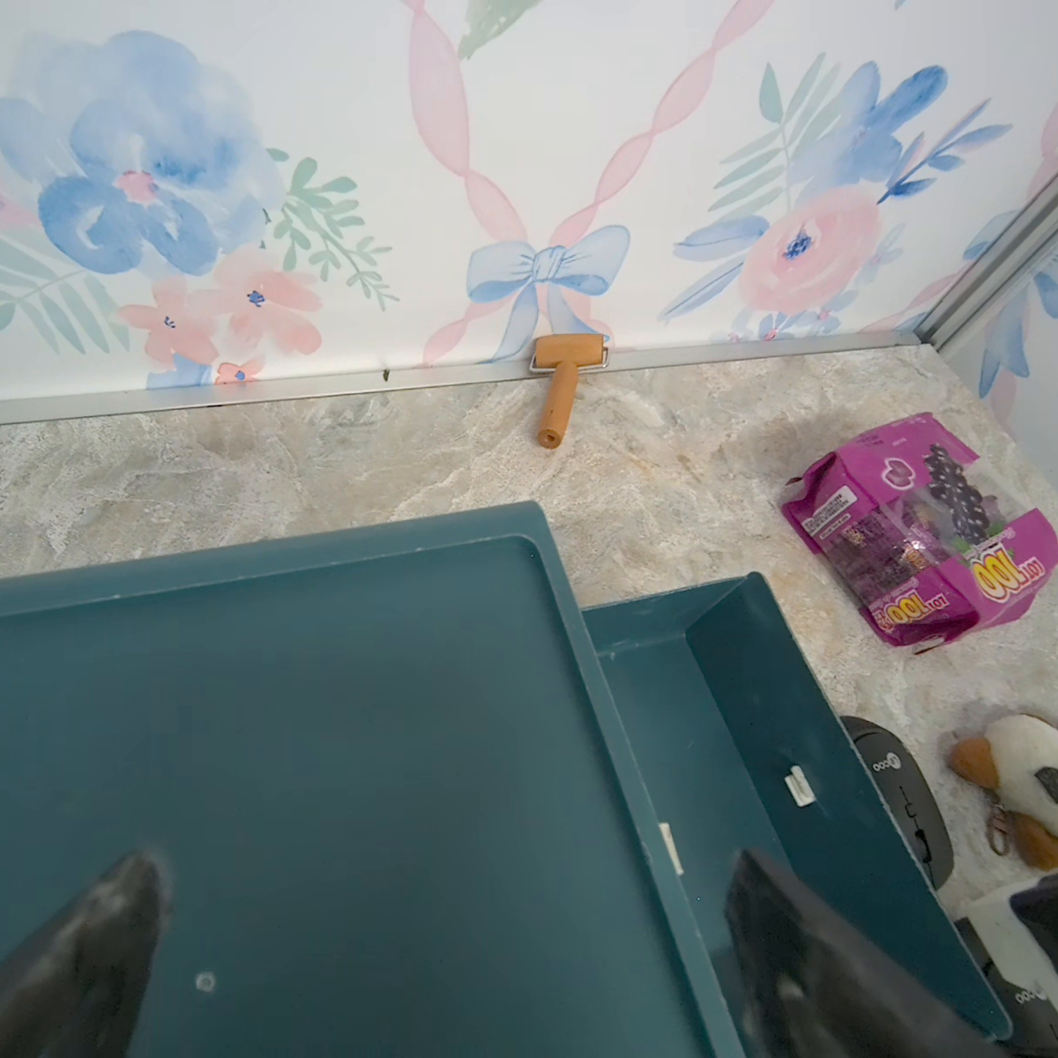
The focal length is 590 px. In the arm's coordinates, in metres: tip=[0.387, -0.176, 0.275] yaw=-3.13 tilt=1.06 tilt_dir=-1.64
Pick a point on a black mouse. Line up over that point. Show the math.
Black mouse: pixel (892, 765)
Going straight down, the gripper lands at: (424, 896)
Gap right in the picture ≈ 0.306 m
Gap up in the picture ≈ 0.080 m
Picture right, in the arm's axes = (cos(yaw), sin(yaw)) = (cos(-3.13), sin(-3.13)) = (-1.000, -0.012)
Picture up, in the arm's axes = (-sin(yaw), cos(yaw)) = (0.012, -1.000)
Move = gap right × picture right + gap up × picture up = 0.306 × (-1.000, -0.012) + 0.080 × (0.012, -1.000) = (-0.305, -0.084) m
New position = tip + move = (0.387, -0.176) + (-0.305, -0.084) = (0.082, -0.260) m
Length of the move = √((-0.305)² + (-0.084)²) = 0.316 m
Already lined up (within 0.02 m)? 0.316 ≥ 0.02, so no
